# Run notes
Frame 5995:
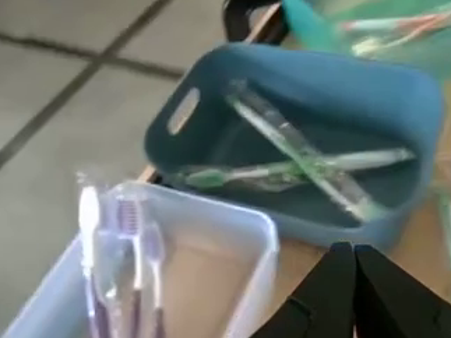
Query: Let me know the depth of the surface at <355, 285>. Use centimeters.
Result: 8.0 centimeters
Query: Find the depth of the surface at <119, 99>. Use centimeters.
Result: 198.6 centimeters
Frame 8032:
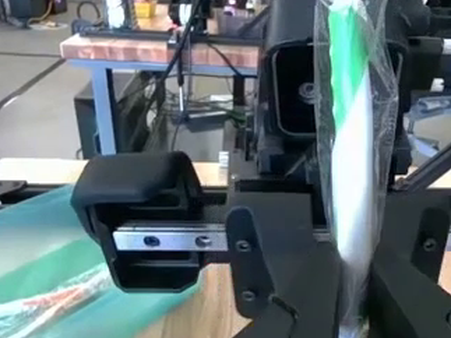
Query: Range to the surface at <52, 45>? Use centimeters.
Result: 526.5 centimeters
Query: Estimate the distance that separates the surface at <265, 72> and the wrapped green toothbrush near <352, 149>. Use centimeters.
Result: 8.0 centimeters
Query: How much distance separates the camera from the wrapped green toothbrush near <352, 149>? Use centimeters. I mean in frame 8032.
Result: 8.7 centimeters
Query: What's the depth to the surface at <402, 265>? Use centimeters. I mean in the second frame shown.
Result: 8.5 centimeters
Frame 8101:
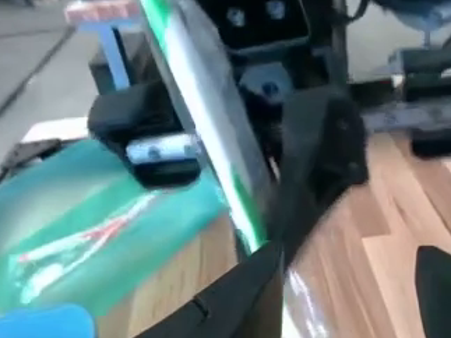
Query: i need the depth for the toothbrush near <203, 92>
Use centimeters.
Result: 13.9 centimeters
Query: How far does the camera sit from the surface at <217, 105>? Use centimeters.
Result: 14.3 centimeters
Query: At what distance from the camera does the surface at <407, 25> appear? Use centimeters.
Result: 252.2 centimeters
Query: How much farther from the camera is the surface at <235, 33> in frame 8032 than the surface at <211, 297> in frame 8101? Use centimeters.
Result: 161.0 centimeters
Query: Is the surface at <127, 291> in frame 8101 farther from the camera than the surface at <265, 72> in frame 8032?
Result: yes
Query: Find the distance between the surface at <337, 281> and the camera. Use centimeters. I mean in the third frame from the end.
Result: 8.1 centimeters
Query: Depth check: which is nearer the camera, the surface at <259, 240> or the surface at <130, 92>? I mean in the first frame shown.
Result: the surface at <259, 240>
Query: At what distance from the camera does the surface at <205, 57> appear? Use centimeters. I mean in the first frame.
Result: 39.3 centimeters
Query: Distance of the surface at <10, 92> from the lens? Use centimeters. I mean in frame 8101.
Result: 362.0 centimeters
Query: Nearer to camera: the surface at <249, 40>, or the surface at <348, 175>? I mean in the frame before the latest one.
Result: the surface at <348, 175>
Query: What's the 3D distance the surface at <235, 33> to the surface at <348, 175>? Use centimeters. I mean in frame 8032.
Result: 167.4 centimeters
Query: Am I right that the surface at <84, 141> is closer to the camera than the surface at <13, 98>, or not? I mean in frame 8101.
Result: yes
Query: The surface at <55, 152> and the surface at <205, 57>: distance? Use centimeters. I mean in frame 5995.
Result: 157.5 centimeters
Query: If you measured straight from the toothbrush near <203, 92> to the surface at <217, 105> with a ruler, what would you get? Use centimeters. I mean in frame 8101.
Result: 0.6 centimeters
